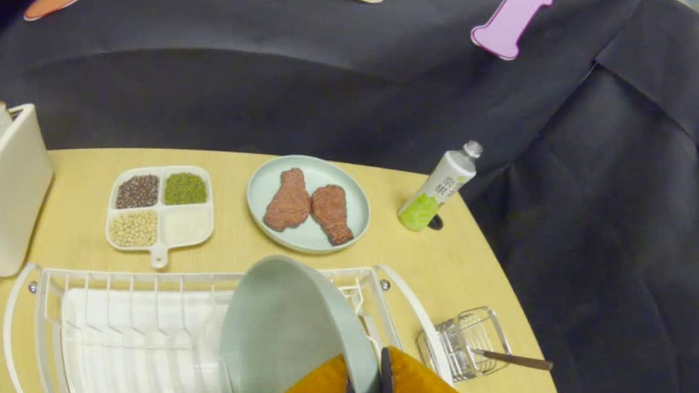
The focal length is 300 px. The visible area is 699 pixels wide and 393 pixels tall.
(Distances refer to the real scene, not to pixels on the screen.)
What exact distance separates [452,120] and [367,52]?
32.8 centimetres

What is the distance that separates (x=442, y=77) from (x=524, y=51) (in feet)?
0.87

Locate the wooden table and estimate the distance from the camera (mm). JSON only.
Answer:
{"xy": [440, 264], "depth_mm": 495}

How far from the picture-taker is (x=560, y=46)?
1.875 feet

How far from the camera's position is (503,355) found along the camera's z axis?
0.927 feet

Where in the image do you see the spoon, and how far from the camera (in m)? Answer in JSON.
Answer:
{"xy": [509, 359], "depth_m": 0.268}

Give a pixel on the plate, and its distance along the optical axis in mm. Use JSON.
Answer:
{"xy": [287, 334], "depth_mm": 186}

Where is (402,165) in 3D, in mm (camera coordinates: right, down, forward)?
(147, -103, 826)

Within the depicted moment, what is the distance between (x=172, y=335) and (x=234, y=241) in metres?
0.18

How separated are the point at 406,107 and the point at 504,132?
371mm

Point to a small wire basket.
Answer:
(463,343)

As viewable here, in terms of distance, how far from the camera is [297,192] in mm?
489

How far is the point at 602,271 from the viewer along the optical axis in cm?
62.5

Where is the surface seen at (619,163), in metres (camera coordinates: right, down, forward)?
(0.785, -0.157, 0.599)

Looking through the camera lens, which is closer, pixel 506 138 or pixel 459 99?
pixel 459 99

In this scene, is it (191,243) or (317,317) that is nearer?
(317,317)

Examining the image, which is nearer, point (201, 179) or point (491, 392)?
point (491, 392)

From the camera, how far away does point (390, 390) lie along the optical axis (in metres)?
0.09

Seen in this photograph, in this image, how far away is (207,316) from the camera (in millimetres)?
286

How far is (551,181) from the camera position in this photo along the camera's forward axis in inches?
31.90

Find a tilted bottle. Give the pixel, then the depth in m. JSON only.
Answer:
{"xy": [440, 186], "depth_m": 0.462}

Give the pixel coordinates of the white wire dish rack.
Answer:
(135, 357)

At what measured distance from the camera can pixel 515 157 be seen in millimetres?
923
